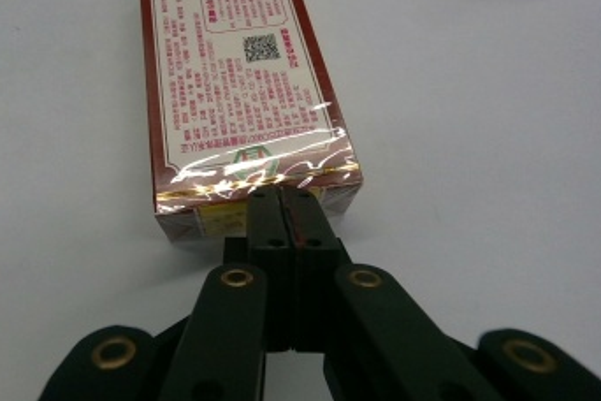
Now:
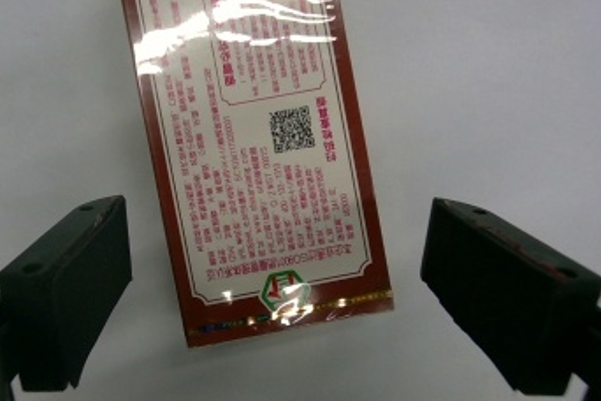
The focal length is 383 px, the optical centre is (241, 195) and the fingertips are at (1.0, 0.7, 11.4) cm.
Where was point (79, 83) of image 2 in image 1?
[97, 53]
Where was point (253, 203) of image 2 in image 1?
[227, 95]
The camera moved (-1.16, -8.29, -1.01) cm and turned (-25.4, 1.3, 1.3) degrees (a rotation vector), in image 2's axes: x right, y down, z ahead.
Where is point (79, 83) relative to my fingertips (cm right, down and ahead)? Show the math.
Same point in image 1: (97, 53)
Lens distortion: small
Corrected for the turn = (97, 53) rotated by (25.4, -1.3, -1.3) degrees = (29, -196)
Disparity in y = -196 - 83 = -279 px
Pixels from centre = -196 - 195 = -391 px
Depth = (focal length * move down - pixels from centre * move ahead) / disparity = (383 * (-8.29) - (-391) * (-1.01)) / (-279) = (-3175.07 - 394.91) / (-279) = -3569.98 / (-279) = 12.8 cm
Right of the camera = (x - centre x) * depth / focal length = (79 - 241) * 12.8 / 383 = -5.4 cm
Down from the camera = (y - centre y) * depth / focal length = (83 - 195) * 12.8 / 383 = -3.7 cm
From the fingertips = (right, down, depth) - fingertips = (-5.4, -3.7, 12.8) - (1.0, 0.7, 11.4) = (-6.4, -4.4, 1.4) cm
If I closed now, would that point be between the fingertips? no
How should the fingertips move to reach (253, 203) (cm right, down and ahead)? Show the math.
Same point in image 1: (227, 95)
Lens distortion: small
Corrected for the turn = (227, 95) rotated by (25.4, -1.3, -1.3) degrees = (208, -126)
Disparity in y = -126 - 203 = -329 px
Pixels from centre = -126 - 195 = -321 px
Depth = (focal length * move down - pixels from centre * move ahead) / disparity = (383 * (-8.29) - (-321) * (-1.01)) / (-329) = (-3175.07 - 324.21) / (-329) = -3499.28 / (-329) = 10.6 cm
Right of the camera = (x - centre x) * depth / focal length = (253 - 241) * 10.6 / 383 = 0.3 cm
Down from the camera = (y - centre y) * depth / focal length = (203 - 195) * 10.6 / 383 = 0.2 cm
From the fingertips = (right, down, depth) - fingertips = (0.3, 0.2, 10.6) - (1.0, 0.7, 11.4) = (-0.7, -0.5, -0.8) cm
If I closed now, would that point be between the fingertips? yes
